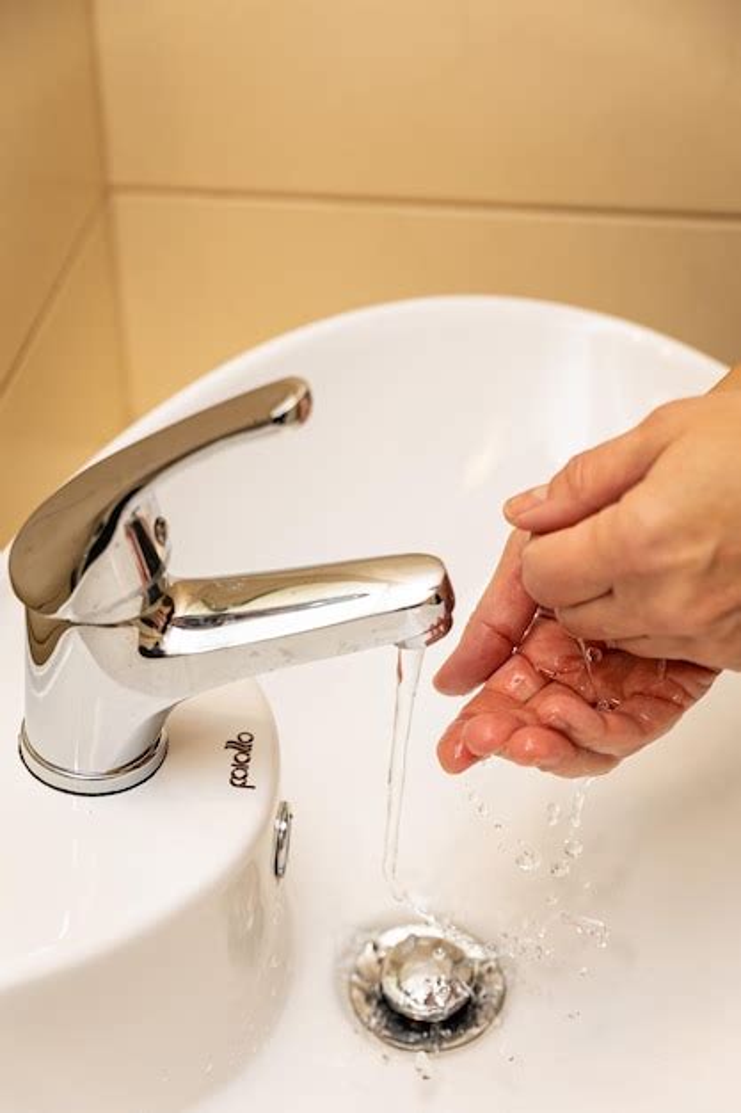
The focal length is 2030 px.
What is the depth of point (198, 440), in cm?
66.5
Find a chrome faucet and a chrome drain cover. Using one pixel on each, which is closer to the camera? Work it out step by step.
Chrome faucet: pixel (171, 621), depth ≈ 71.6 cm
Chrome drain cover: pixel (425, 987), depth ≈ 83.4 cm
Compare the depths: 71.6 < 83.4
Closer: chrome faucet
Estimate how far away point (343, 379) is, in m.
1.008
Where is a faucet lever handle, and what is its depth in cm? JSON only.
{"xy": [105, 500], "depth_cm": 68.1}
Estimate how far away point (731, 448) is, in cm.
75.6
